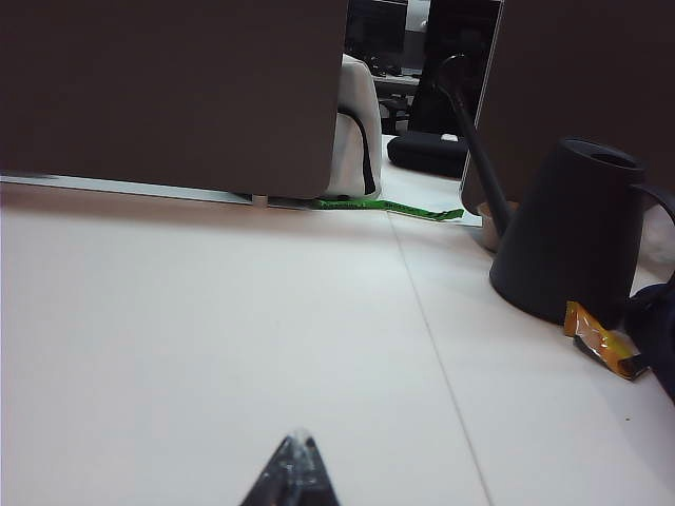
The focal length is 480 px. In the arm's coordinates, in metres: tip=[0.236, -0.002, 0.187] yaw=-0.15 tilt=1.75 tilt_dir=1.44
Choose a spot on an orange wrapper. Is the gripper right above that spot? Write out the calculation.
Orange wrapper: at (601, 339)
Where the gripper would land: below the picture
Offset right in the picture ≈ 0.260 m
Offset up in the picture ≈ 0.325 m
Picture right, in the arm's axes = (cos(yaw), sin(yaw)) = (cos(-0.15), sin(-0.15)) = (0.989, -0.149)
Picture up, in the arm's axes = (-sin(yaw), cos(yaw)) = (0.149, 0.989)
Move = offset right · picture right + offset up · picture up = 0.260 · (0.989, -0.149) + 0.325 · (0.149, 0.989) = (0.306, 0.283) m
Target = tip + move = (0.236, -0.002) + (0.306, 0.283) = (0.542, 0.281) m
Length of the move = √(0.306² + 0.283²) = 0.417 m
Lined up (within 0.02 m)? 0.417 ≥ 0.02, so no
